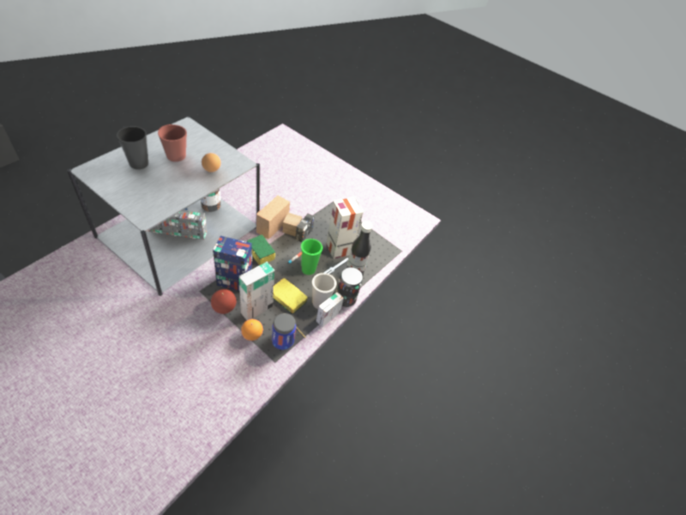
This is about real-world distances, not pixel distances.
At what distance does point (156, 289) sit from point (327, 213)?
0.648 meters

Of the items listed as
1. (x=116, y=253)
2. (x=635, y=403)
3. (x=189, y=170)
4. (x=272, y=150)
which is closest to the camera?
(x=189, y=170)

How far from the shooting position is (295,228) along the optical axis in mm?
1553

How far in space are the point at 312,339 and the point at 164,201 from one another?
22.26 inches

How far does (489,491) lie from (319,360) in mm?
960

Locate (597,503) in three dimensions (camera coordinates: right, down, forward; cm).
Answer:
(113.6, 109.8, 203.3)

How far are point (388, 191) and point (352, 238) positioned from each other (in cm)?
40.1

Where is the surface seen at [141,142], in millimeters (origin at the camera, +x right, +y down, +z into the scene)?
(-543, -310, 1224)

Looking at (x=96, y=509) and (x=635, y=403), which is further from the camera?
(x=635, y=403)

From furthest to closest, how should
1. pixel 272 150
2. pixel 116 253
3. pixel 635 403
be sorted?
pixel 635 403
pixel 272 150
pixel 116 253

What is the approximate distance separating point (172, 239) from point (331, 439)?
1.152 meters

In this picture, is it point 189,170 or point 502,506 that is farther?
point 502,506

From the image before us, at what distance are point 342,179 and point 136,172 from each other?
0.788 metres

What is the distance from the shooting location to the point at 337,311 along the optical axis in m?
1.376

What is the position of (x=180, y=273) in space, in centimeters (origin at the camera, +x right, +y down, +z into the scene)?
(-50.4, 4.9, 141.0)

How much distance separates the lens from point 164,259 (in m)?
1.434

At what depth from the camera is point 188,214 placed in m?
1.452

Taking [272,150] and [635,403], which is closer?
[272,150]

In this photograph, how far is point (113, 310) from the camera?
130.3 centimetres

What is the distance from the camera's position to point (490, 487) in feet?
6.599

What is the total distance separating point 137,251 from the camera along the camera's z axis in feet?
4.720

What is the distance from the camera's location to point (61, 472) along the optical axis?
3.370ft

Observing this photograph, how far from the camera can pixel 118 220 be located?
59.71 inches
